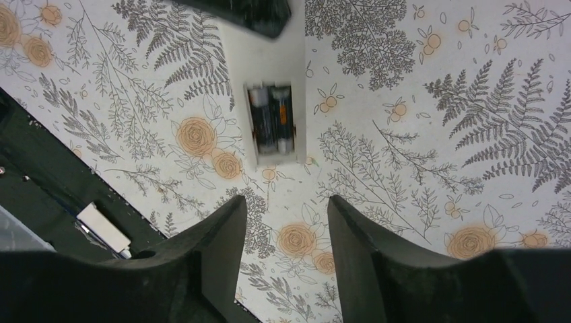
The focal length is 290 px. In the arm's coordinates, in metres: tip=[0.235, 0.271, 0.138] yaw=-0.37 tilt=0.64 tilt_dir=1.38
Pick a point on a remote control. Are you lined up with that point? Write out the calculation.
Remote control: pixel (266, 56)
Going straight down, the gripper lands at: (306, 149)
Gap right in the picture ≈ -0.007 m
Gap up in the picture ≈ 0.068 m
Picture right, in the arm's axes = (cos(yaw), sin(yaw)) = (cos(-0.37), sin(-0.37)) = (0.932, -0.362)
Picture up, in the arm's axes = (-sin(yaw), cos(yaw)) = (0.362, 0.932)
Move = gap right × picture right + gap up × picture up = -0.007 × (0.932, -0.362) + 0.068 × (0.362, 0.932) = (0.018, 0.066) m
Goal = tip + move = (0.235, 0.271) + (0.018, 0.066) = (0.253, 0.337) m
Length of the move = √(0.018² + 0.066²) = 0.068 m
Lined up (within 0.02 m)? 0.068 ≥ 0.02, so no
